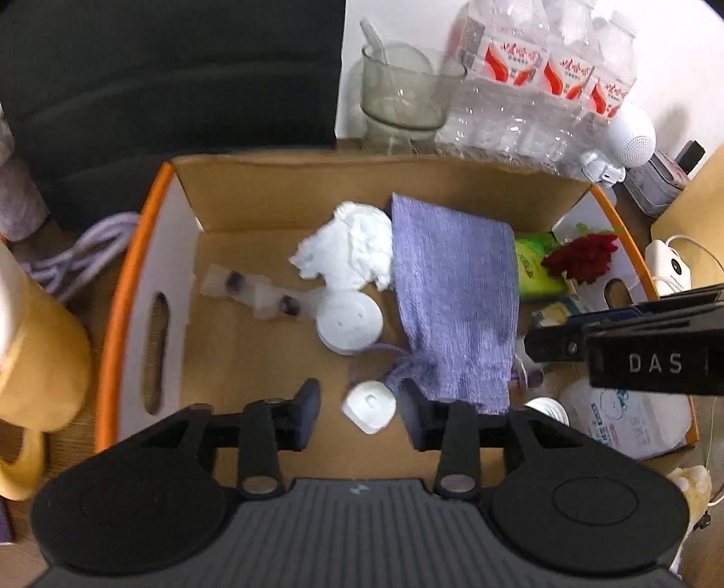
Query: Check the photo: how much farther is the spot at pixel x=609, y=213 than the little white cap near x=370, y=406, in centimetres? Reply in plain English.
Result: My estimate is 3 centimetres.
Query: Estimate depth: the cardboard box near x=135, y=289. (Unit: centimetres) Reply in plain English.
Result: Looks like 14 centimetres.
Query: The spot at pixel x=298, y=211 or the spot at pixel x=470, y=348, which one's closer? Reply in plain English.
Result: The spot at pixel x=470, y=348 is in front.
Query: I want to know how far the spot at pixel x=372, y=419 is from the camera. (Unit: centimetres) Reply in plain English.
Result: I'd estimate 18 centimetres.
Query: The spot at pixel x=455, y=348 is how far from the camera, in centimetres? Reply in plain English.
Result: Approximately 19 centimetres.
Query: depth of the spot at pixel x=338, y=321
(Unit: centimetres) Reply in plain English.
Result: Depth: 20 centimetres.
